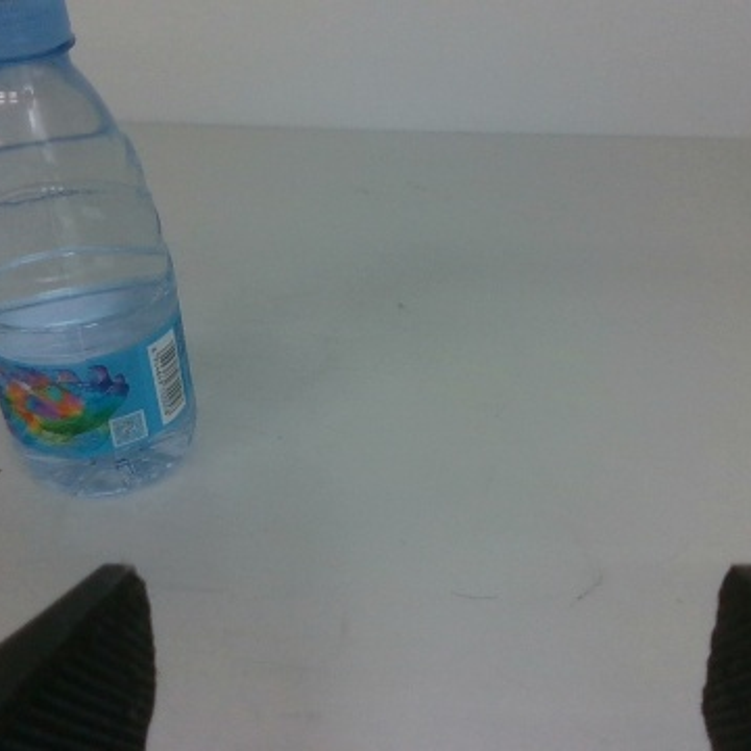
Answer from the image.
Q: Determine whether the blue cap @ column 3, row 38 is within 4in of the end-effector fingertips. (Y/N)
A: N
